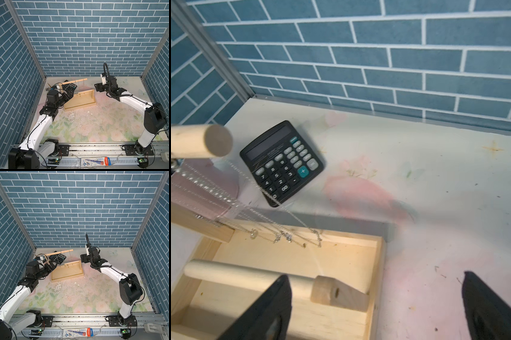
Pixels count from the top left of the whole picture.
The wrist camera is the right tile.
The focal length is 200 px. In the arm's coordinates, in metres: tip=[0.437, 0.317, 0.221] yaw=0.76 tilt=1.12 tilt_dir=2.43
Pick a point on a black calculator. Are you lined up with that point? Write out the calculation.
Black calculator: pixel (282, 163)
Going straight down, the gripper lands at: (405, 312)
Error right in the picture: about -0.219 m
Error up in the picture: about 0.229 m
Picture right, in the arm's axes = (cos(yaw), sin(yaw)) = (cos(0.76), sin(0.76)) = (0.725, 0.689)
Picture up, in the arm's axes = (-sin(yaw), cos(yaw)) = (-0.689, 0.725)
Move = error right * picture right + error up * picture up = -0.219 * (0.725, 0.689) + 0.229 * (-0.689, 0.725) = (-0.317, 0.015) m
Target = tip + move = (0.437, 0.317) + (-0.317, 0.015) = (0.120, 0.332) m
Length of the move = sqrt((-0.317)^2 + 0.015^2) = 0.317 m
Lined up (within 0.02 m)? 0.317 >= 0.02, so no
